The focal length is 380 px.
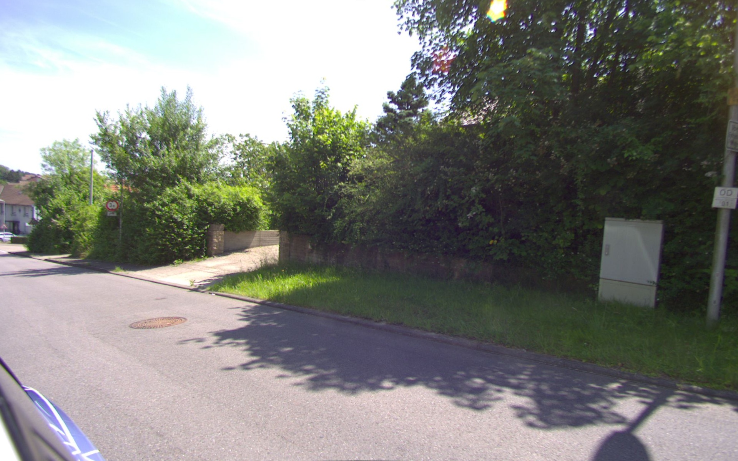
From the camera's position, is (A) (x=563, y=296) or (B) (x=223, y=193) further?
(B) (x=223, y=193)

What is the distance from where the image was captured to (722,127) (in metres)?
5.19

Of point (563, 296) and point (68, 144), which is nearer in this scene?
point (563, 296)

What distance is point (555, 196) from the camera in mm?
6759

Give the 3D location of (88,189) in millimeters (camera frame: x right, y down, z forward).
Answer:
(-24668, -3417, 34451)

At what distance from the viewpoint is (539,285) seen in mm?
7191

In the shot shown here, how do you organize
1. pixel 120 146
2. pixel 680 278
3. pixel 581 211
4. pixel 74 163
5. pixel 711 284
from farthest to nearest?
pixel 74 163
pixel 120 146
pixel 581 211
pixel 680 278
pixel 711 284

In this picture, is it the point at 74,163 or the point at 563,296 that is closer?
the point at 563,296

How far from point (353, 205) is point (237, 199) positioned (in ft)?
28.3

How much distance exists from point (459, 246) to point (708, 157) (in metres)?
4.22

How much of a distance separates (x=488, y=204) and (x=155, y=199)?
1416cm

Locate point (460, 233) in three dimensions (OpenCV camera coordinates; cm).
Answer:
(213, 9, 838)

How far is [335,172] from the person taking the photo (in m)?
10.9

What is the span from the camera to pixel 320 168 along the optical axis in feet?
35.8

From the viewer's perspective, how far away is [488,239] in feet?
25.2

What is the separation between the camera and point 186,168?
1836cm

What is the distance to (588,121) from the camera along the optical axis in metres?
6.22

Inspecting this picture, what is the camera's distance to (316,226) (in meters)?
11.0

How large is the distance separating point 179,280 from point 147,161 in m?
7.61

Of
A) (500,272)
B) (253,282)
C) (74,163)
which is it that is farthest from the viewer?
(74,163)

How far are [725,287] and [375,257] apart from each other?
262 inches

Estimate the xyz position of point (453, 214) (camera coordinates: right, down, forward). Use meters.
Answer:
(1.91, -0.31, 8.14)

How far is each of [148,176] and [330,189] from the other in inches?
441
